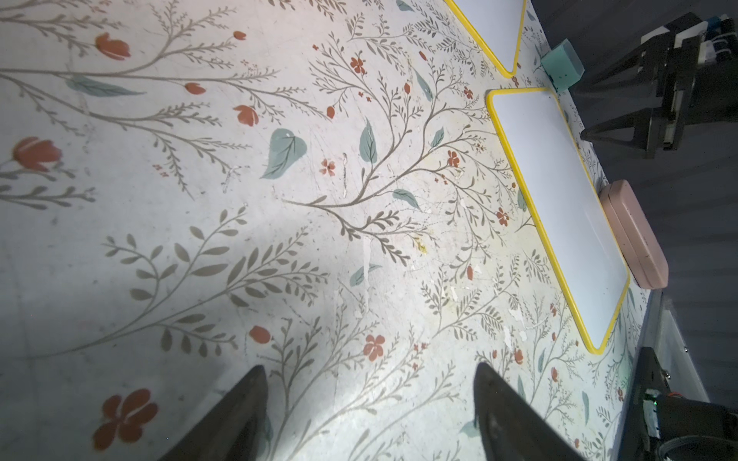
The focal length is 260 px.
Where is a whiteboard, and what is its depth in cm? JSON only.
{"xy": [593, 274], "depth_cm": 33.1}
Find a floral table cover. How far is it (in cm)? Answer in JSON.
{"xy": [262, 200], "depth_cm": 13.1}
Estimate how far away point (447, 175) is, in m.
0.218
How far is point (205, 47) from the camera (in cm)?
13.3
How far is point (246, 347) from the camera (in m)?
0.113
